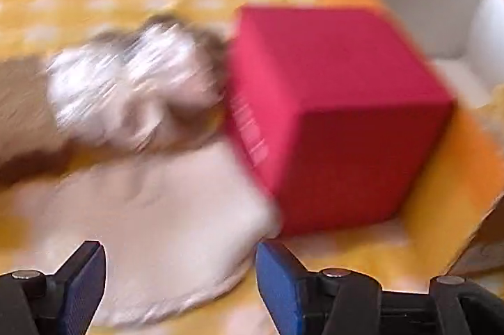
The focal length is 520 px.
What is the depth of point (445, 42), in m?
0.532
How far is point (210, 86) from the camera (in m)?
0.369
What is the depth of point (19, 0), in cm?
55.1
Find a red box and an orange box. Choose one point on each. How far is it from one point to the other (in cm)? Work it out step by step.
Red box: pixel (340, 114), depth ≈ 27.1 cm
Orange box: pixel (467, 208), depth ≈ 28.2 cm
Gap across the image ≈ 10.7 cm
Depth gap = 28.2 − 27.1 = 1.1 cm
Distance = √(gap across the image² + depth gap²) = √(10.7² + 1.1²) = 10.8 cm
